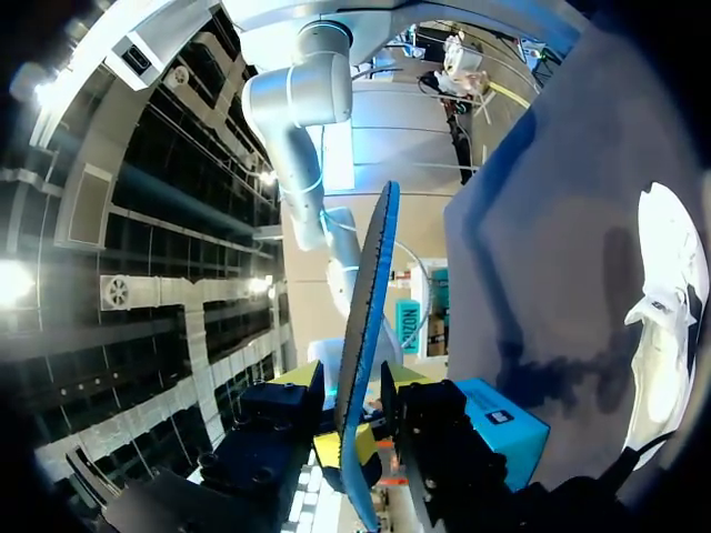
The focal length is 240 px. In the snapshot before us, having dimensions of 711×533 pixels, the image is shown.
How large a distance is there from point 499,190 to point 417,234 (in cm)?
159.7

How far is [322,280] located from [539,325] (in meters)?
2.037

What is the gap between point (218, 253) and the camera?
5.171 m

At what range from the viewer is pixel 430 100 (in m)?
2.104

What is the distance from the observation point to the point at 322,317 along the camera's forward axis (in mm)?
2336

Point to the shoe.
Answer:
(667,322)

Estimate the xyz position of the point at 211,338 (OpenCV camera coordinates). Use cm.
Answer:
(-354.2, 164.6, 494.4)

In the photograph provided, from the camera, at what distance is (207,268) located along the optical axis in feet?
15.776

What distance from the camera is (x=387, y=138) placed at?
6.837 ft

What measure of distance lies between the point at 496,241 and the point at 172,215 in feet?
17.271

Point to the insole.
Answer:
[367, 312]

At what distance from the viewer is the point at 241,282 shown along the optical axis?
6.108 metres

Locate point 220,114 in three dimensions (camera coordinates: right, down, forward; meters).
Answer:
(-3.316, -3.932, 4.180)

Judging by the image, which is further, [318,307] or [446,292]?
[318,307]

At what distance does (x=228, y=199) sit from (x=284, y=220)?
429.9cm

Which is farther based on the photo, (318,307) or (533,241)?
(318,307)

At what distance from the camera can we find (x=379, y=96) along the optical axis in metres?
2.097

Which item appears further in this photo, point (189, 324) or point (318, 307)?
point (189, 324)

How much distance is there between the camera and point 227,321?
5554mm
